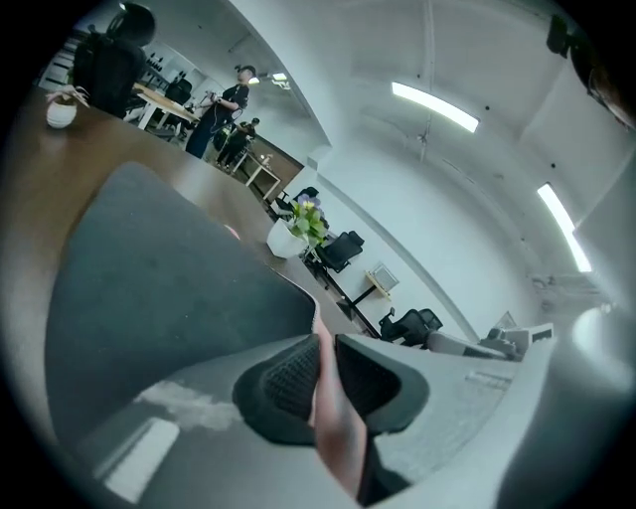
Operator: Figure out whether the spot at pixel <248, 164> or the spot at pixel <341, 131> is nearer the camera. Return JSON.
Robot: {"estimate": "spot at pixel <341, 131>"}
Operator: Figure out whether the spot at pixel <346, 295> or the spot at pixel <398, 292> is nearer the camera. Return JSON.
Robot: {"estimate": "spot at pixel <398, 292>"}
Operator: how far between the spot at pixel <248, 164> and the spot at pixel <404, 233>
Measure in m. No need to be exact. Return JSON.
Robot: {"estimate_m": 4.9}
Operator: Please estimate how far the spot at pixel <398, 292> lies from the spot at pixel <346, 295>. Measure in m. No need to be exact. Return JSON.
Robot: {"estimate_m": 0.9}
